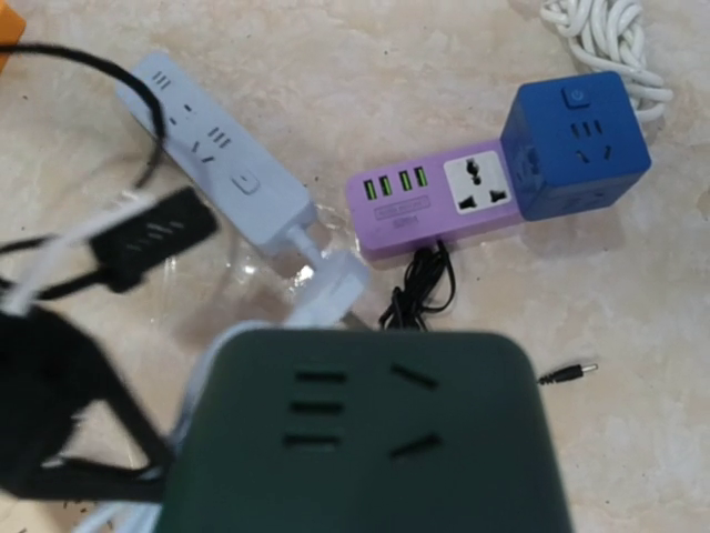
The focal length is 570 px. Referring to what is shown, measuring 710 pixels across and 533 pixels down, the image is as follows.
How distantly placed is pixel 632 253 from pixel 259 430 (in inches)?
13.23

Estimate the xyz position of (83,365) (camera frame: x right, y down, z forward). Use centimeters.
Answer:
(-9.1, 3.4, 18.1)

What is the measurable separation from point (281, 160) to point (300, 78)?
0.207ft

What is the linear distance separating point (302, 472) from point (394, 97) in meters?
0.342

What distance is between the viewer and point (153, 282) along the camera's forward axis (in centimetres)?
36.2

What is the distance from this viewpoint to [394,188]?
1.093ft

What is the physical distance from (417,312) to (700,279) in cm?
19.5

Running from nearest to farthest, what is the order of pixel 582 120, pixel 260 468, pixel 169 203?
pixel 260 468, pixel 169 203, pixel 582 120

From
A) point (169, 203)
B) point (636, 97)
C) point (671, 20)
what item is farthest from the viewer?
point (671, 20)

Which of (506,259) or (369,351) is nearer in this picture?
(369,351)

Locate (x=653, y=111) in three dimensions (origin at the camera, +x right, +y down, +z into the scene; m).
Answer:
(0.194, -0.099, 0.328)

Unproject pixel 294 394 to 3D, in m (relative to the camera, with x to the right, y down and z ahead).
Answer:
(-0.008, 0.019, 0.082)

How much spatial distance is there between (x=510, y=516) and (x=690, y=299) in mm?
345

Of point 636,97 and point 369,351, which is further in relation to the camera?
point 636,97

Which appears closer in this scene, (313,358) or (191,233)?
(313,358)

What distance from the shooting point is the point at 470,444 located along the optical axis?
0.071 meters

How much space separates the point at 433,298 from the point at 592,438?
133 mm

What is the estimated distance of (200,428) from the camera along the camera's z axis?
78 millimetres

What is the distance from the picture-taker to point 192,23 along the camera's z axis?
15.82 inches

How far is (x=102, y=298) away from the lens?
14.25 inches

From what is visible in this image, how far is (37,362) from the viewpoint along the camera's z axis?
0.555 feet

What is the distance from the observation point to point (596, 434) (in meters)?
0.325

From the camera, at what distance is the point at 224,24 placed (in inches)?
15.72
